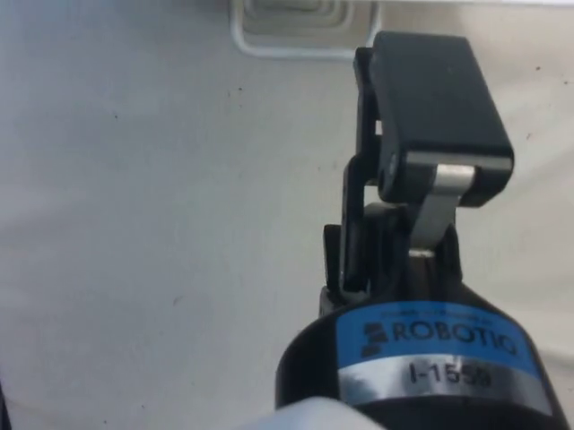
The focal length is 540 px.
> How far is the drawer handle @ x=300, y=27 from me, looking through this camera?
20.6 in.
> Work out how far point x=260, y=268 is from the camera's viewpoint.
24.8 in.
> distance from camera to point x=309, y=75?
21.3 in.
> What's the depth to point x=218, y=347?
26.5 in.
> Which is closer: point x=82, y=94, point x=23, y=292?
Point x=82, y=94.
